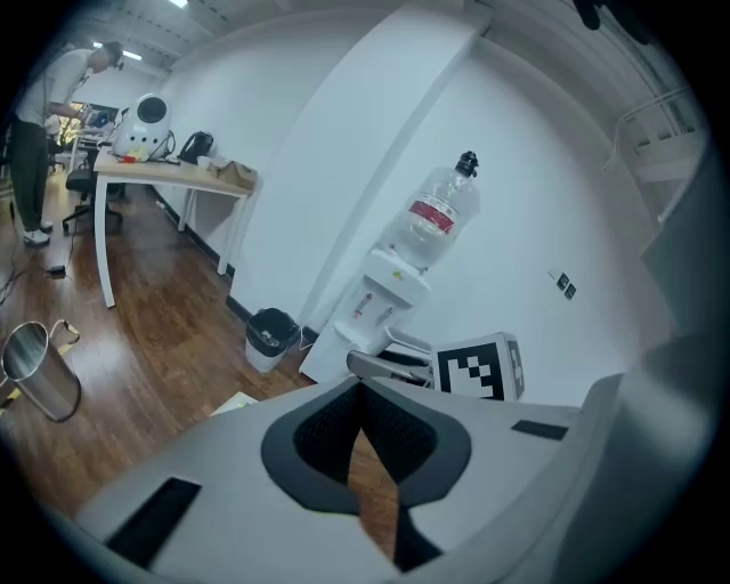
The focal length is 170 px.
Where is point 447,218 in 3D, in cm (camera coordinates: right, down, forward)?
(35.4, -27.1, 62.2)

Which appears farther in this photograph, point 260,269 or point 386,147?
point 260,269

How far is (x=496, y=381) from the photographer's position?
105 millimetres

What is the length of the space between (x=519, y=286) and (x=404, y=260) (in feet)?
2.586

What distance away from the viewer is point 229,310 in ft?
3.337

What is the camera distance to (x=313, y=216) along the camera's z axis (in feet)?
2.491

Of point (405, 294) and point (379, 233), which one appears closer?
point (405, 294)

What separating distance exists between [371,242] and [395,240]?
0.777 feet

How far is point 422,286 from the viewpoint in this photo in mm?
678

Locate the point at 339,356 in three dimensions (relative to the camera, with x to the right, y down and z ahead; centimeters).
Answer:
(-10.6, 37.1, 85.3)

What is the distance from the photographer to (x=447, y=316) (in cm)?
97.3

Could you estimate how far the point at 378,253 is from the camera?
69.8 centimetres

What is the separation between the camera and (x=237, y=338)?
899 mm

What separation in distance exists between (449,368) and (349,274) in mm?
929

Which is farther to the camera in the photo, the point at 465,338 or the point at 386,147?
the point at 465,338

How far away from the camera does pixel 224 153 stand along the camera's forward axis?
1033 mm

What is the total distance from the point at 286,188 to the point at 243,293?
69.1 centimetres

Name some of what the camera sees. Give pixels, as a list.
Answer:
- trash can (270,338)
